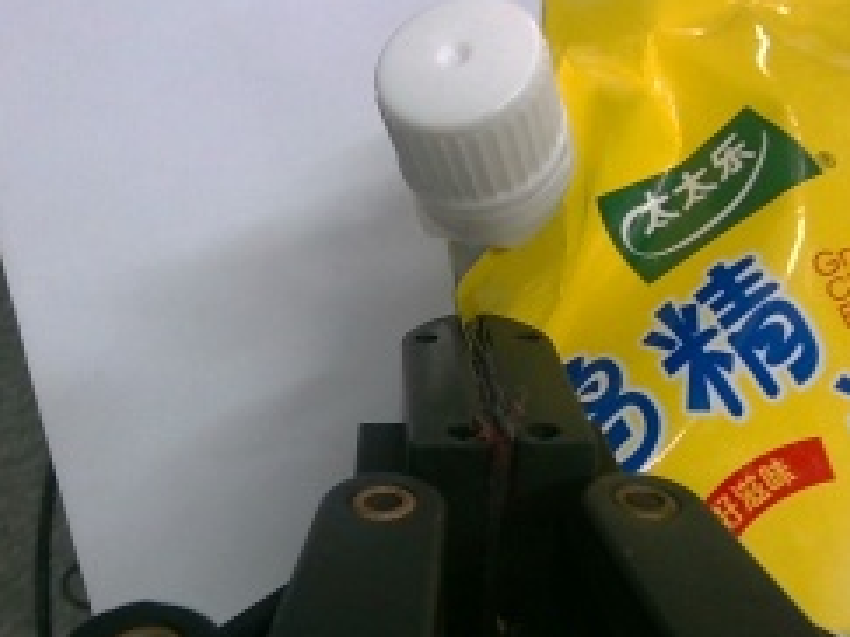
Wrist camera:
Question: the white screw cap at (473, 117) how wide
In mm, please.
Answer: 21 mm

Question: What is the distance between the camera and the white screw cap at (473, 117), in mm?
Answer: 87 mm

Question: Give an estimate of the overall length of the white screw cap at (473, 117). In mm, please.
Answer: 31 mm

